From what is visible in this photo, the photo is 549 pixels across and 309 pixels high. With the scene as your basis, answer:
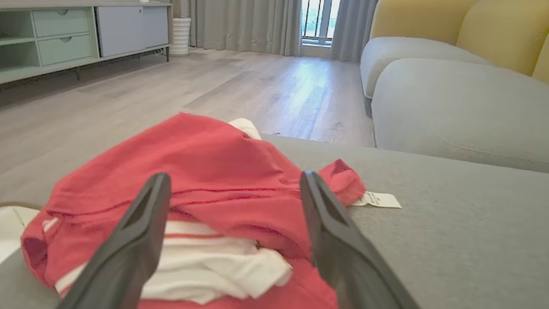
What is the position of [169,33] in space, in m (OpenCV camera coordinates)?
(-0.932, -1.071, 2.811)

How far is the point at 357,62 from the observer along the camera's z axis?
354.0cm

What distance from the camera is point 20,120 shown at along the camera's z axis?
4.512ft

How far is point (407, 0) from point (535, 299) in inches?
109.02

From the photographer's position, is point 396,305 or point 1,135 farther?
point 1,135

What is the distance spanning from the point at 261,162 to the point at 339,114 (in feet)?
5.418

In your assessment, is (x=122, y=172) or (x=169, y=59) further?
(x=169, y=59)

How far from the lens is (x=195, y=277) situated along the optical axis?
0.647ft

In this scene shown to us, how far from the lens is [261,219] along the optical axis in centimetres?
21.9

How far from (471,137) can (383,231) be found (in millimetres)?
471

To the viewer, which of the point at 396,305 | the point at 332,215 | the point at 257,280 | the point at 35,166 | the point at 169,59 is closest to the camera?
the point at 396,305

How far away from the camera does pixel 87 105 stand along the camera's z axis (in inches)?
64.64

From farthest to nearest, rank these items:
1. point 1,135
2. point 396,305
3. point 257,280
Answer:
1. point 1,135
2. point 257,280
3. point 396,305

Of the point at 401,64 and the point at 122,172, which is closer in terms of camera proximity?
the point at 122,172

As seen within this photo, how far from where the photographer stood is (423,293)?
0.791 feet

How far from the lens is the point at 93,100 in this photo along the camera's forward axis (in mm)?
1733

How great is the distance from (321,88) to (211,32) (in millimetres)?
1971

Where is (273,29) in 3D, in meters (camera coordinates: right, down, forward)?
(-0.013, -1.382, 3.639)

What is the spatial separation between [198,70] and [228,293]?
8.581ft

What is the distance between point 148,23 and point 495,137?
2471mm

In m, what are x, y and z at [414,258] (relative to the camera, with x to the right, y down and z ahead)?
(0.109, 0.082, 0.272)

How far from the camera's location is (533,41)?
151.9 centimetres

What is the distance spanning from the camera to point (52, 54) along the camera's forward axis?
166.7 cm
